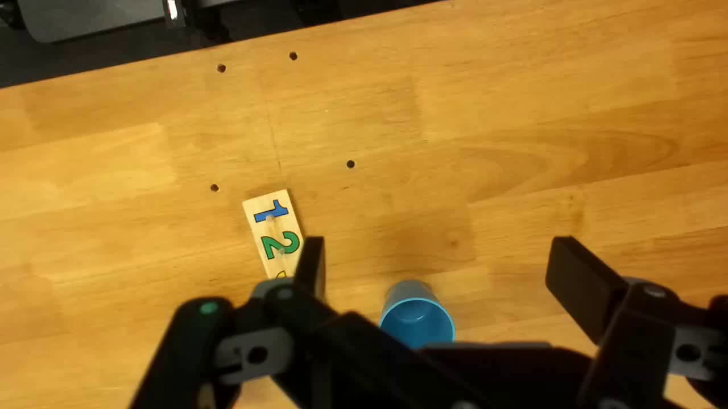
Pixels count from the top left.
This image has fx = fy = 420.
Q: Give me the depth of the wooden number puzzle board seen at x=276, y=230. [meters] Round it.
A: 0.47
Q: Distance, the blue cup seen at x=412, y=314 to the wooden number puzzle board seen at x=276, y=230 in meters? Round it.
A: 0.19
